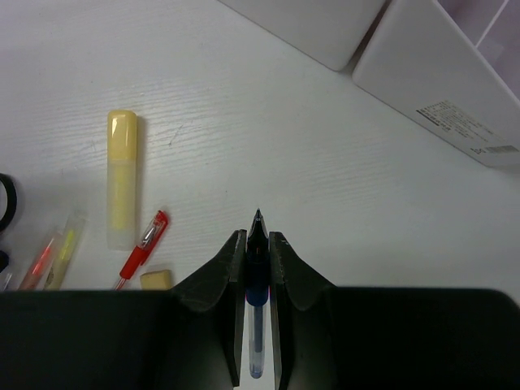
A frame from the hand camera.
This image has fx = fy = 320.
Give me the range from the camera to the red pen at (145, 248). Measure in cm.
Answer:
27
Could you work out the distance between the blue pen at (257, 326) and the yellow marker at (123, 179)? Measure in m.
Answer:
0.17
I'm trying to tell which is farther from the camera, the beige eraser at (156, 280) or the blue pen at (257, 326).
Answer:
beige eraser
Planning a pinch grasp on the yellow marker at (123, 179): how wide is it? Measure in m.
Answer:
0.02
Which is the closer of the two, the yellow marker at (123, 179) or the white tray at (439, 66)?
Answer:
white tray
